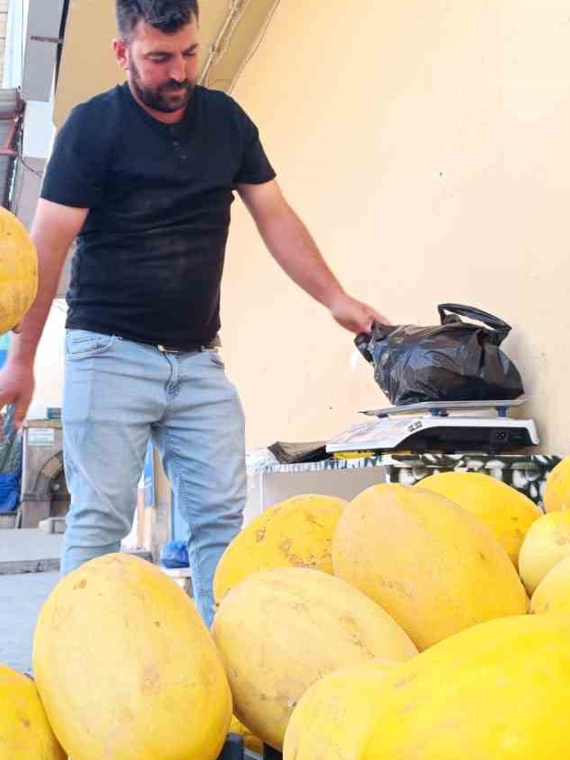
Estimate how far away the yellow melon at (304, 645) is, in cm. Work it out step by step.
Opposite edges: (235, 713), (385, 611)
Real size ≈ 26.3 cm
Size in the image = √((385 − 235)² + (713 − 611)²) = 181 px
Focal length ≈ 960 px
Distance from the camera = focal length × real size ÷ size in the image = 960 × 26.3 ÷ 181 = 139.5 cm
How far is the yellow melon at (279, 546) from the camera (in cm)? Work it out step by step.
Opposite edges: (216, 604), (345, 502)
Real size ≈ 33.0 cm
Size in the image = √((345 − 216)² + (604 − 502)²) = 164 px
Distance from the camera = focal length × real size ÷ size in the image = 960 × 33.0 ÷ 164 = 193.2 cm
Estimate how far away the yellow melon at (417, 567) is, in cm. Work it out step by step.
Opposite edges: (372, 487), (517, 615)
Real size ≈ 31.0 cm
Size in the image = √((517 − 372)² + (615 − 487)²) = 193 px
Distance from the camera = focal length × real size ÷ size in the image = 960 × 31.0 ÷ 193 = 154.2 cm
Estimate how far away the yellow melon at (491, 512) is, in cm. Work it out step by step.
Opposite edges: (418, 482), (517, 561)
Real size ≈ 26.2 cm
Size in the image = √((517 − 418)² + (561 − 482)²) = 127 px
Distance from the camera = focal length × real size ÷ size in the image = 960 × 26.2 ÷ 127 = 198.0 cm
